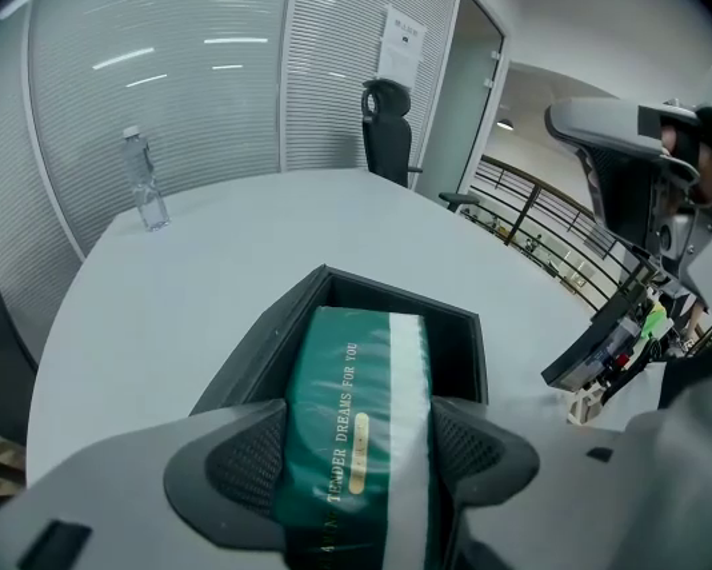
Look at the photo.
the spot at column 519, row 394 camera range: 7 in
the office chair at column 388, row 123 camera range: 28 in
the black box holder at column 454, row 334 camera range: 5 in
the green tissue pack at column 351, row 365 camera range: 4 in
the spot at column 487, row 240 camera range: 18 in
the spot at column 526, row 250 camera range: 79 in
